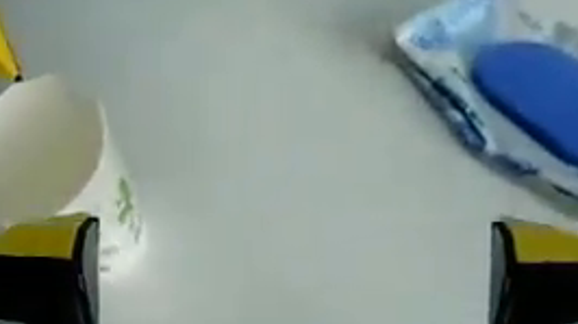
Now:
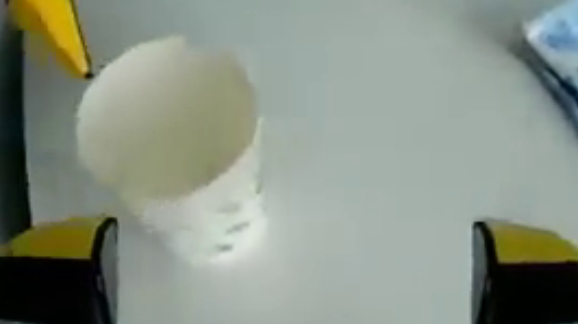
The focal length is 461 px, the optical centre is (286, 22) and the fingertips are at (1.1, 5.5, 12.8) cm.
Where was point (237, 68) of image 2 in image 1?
[93, 106]
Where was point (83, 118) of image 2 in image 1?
out of view
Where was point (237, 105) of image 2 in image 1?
[89, 140]
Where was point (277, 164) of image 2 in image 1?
[154, 184]
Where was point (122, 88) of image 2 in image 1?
out of view
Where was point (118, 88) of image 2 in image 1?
out of view
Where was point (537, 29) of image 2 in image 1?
[408, 31]
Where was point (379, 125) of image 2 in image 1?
[250, 140]
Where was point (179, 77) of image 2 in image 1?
[41, 117]
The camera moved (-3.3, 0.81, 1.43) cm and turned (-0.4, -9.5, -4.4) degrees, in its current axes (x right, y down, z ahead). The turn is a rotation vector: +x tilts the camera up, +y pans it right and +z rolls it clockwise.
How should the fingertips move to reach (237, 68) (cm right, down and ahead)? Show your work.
Same point in image 1: (93, 106)
Lens distortion: too large to triangulate
Depth by eye ≈ 17.0 cm
Right of the camera = (x - centre x) × depth / focal length = (237 - 286) × 17.0 / 461 = -1.8 cm
Down from the camera = (y - centre y) × depth / focal length = (68 - 22) × 17.0 / 461 = 1.7 cm
Offset = (right, down, depth) - fingertips = (-1.8, 1.7, 17.0) - (1.1, 5.5, 12.8) = (-2.9, -3.8, 4.2) cm
Would the fingertips close on that exact spot? no
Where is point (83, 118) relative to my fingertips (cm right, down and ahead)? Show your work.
Same point in image 1: out of view, so can't triangulate
Depth by eye ≈ 15.3 cm
Right of the camera ≈ -7.4 cm
Down from the camera ≈ 3.5 cm
Offset = (right, down, depth) - fingertips = (-7.4, 3.5, 15.3) - (1.1, 5.5, 12.8) = (-8.5, -2.0, 2.5) cm
Would the fingertips close on that exact spot? no
